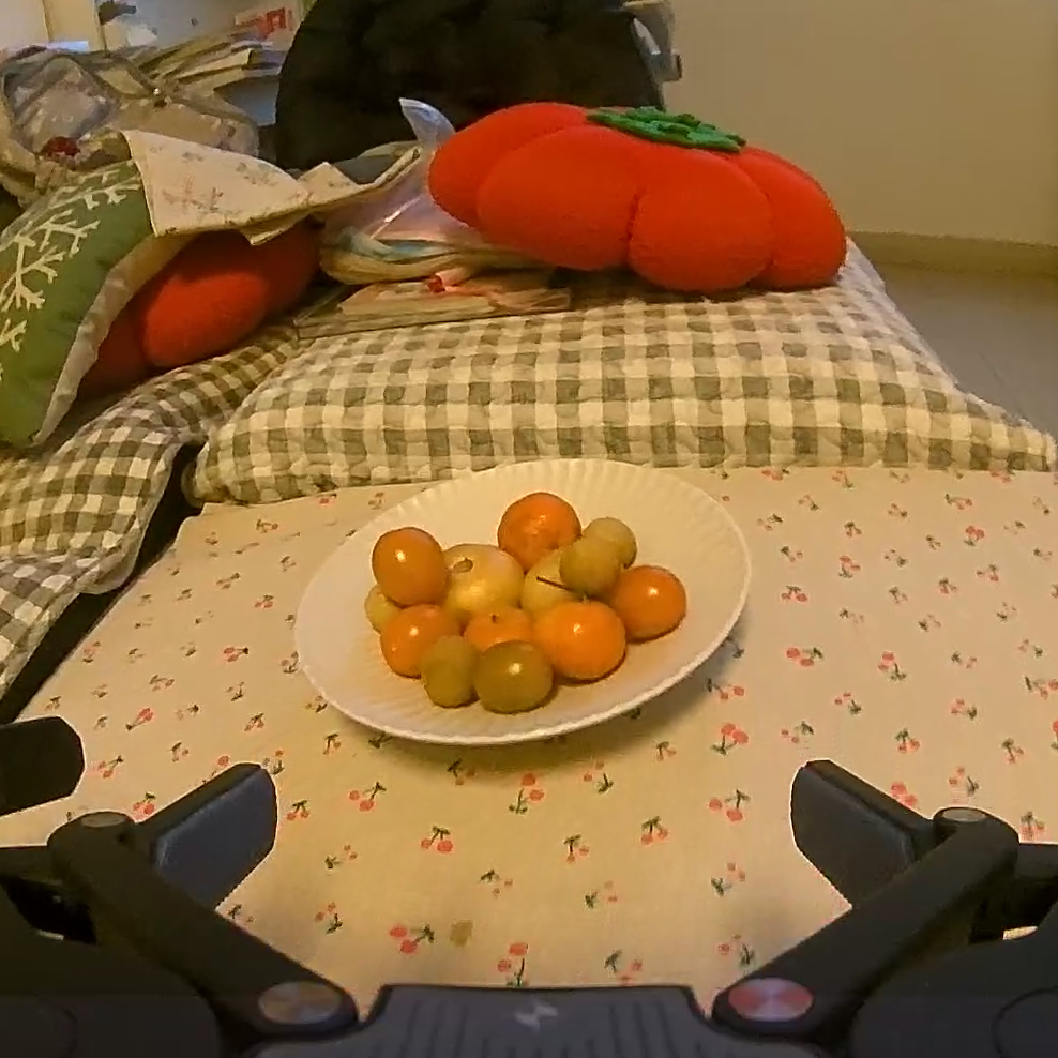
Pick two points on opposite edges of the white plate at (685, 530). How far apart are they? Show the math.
Physical span ≈ 20.8 cm
Edges: (300, 663), (744, 542)
Apparent span = sqrt((744 - 300)^2 + (663 - 542)^2) = 460 px
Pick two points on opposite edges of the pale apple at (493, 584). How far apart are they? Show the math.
Physical span ≈ 3.4 cm
Edges: (449, 583), (523, 585)
Apparent span = sqrt((523 - 449)^2 + (585 - 583)^2) = 74 px
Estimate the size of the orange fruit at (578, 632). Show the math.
Physical span ≈ 3.4 cm
Edges: (560, 605), (608, 674)
Apparent span = sqrt((608 - 560)^2 + (674 - 605)^2) = 84 px
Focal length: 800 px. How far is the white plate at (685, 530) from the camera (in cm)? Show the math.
Depth = focal length * physical span / apparent span = 800 * 20.8 / 460 = 36.2 cm
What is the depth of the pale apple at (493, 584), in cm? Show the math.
Depth = focal length * physical span / apparent span = 800 * 3.4 / 74 = 36.8 cm
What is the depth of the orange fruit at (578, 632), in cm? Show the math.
Depth = focal length * physical span / apparent span = 800 * 3.4 / 84 = 32.4 cm
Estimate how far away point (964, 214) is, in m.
1.91
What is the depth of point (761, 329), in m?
0.52
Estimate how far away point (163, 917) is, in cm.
6.7
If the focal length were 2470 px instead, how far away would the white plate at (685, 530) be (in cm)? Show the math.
Depth = focal length * physical span / apparent span = 2470 * 20.8 / 460 = 111.7 cm
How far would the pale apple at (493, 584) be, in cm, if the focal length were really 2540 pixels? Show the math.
Depth = focal length * physical span / apparent span = 2540 * 3.4 / 74 = 116.7 cm
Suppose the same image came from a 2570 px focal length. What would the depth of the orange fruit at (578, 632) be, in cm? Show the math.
Depth = focal length * physical span / apparent span = 2570 * 3.4 / 84 = 104.0 cm
